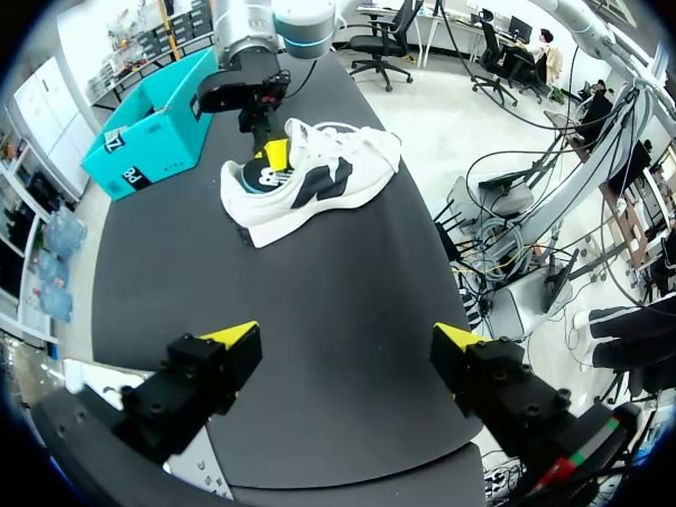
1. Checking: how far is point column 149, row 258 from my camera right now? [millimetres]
About 327 millimetres from the camera.
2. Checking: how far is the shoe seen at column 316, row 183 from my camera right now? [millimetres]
About 293 millimetres from the camera.
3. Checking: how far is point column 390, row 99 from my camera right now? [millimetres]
About 1744 millimetres from the camera.
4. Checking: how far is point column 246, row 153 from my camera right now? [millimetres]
About 415 millimetres from the camera.
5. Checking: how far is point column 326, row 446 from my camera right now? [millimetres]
About 225 millimetres from the camera.
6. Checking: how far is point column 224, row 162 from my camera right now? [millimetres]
About 408 millimetres from the camera.
